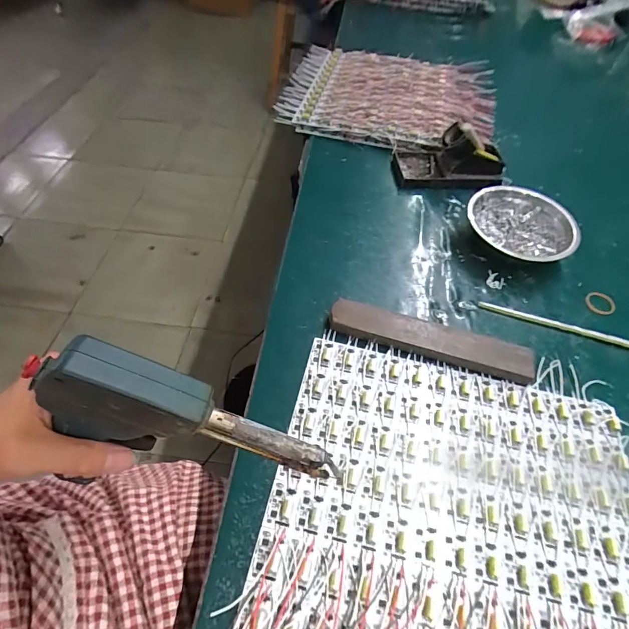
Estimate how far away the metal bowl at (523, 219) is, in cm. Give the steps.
Opposite edges: (470, 199), (577, 249)
Actual size: about 14.8 cm
Size in the image = sqrt((577 - 470)^2 + (249 - 199)^2) = 118 px
Focal length: about 380 px
Distance from the camera = focal length * actual size / size in the image = 380 * 14.8 / 118 = 47.7 cm
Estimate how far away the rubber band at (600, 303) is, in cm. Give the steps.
Opposite edges: (585, 303), (615, 303)
Actual size: about 3.5 cm
Size in the image = 615 - 585 = 30 px
Distance from the camera = focal length * actual size / size in the image = 380 * 3.5 / 30 = 44.3 cm
